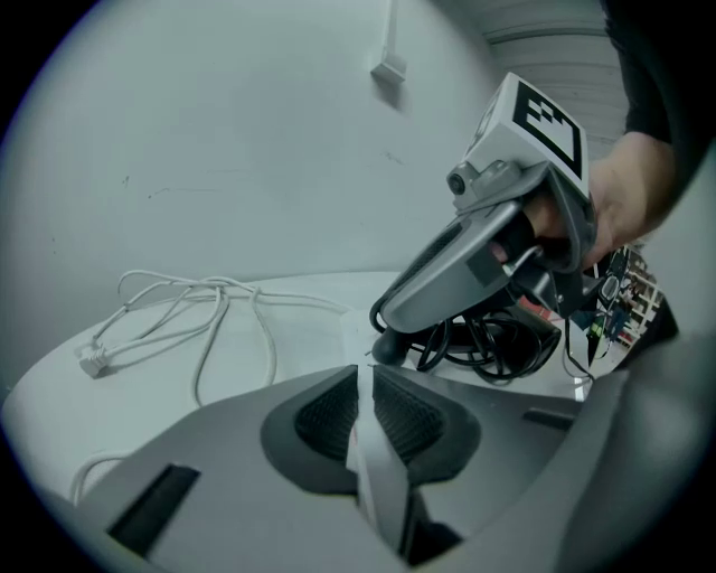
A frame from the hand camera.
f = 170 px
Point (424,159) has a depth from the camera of 44.6cm.
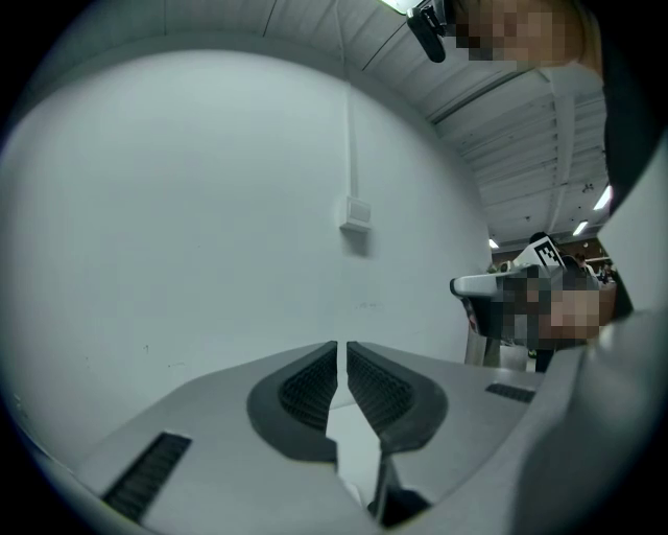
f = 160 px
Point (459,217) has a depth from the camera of 91.2cm.
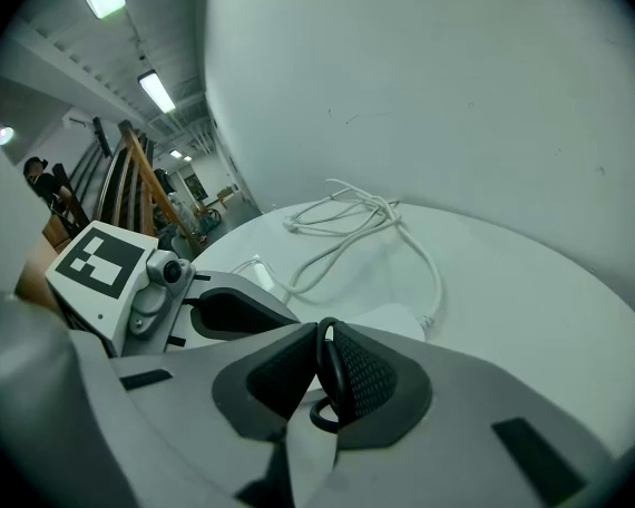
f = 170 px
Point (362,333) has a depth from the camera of 9.3cm.
